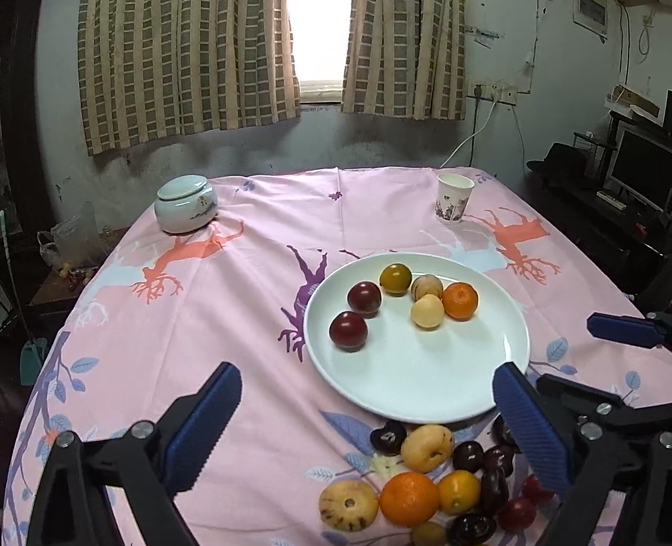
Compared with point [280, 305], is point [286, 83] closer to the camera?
no
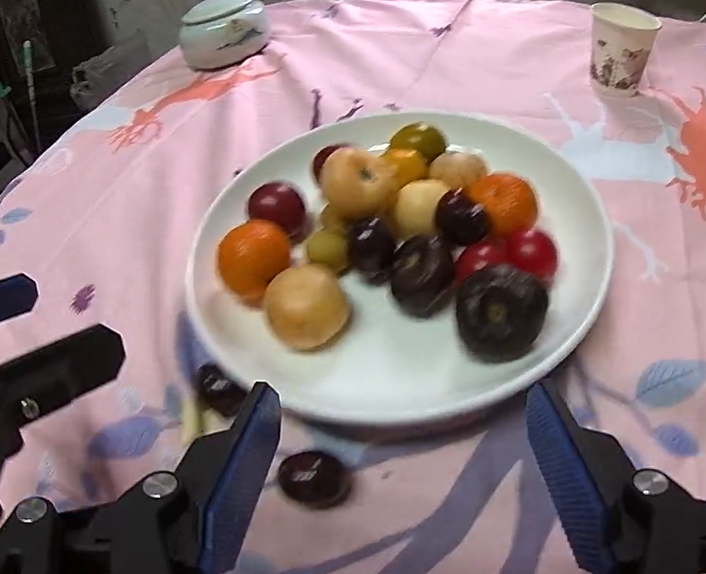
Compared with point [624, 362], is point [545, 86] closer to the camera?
no
